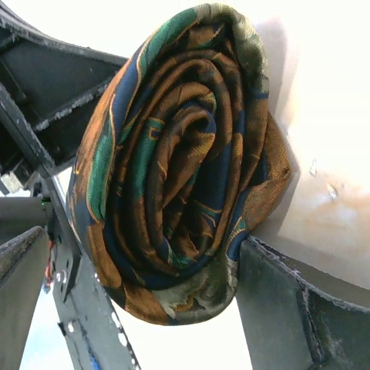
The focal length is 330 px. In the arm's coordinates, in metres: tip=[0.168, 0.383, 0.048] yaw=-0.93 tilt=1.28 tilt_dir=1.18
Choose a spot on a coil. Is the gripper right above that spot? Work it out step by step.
Coil: at (173, 163)
Going straight down, the gripper lands at: (204, 231)
Gap right in the image ≈ 0.032 m (measured in the arm's xy plane; from this camera angle, the point appears left of the landing spot)
Gap up in the image ≈ 0.027 m
Image right, in the arm's axes = (cos(yaw), sin(yaw)) = (cos(-0.93), sin(-0.93)) = (0.598, -0.802)
Image up, in the arm's axes = (-sin(yaw), cos(yaw)) = (0.802, 0.598)
Move = gap right * image right + gap up * image up = 0.032 * (0.598, -0.802) + 0.027 * (0.802, 0.598) = (0.041, -0.010) m
Goal = tip + move = (0.168, 0.383) + (0.041, -0.010) = (0.209, 0.373) m
Length of the move = sqrt(0.041^2 + (-0.010)^2) = 0.042 m
Lined up (within 0.02 m)? 0.042 >= 0.02, so no
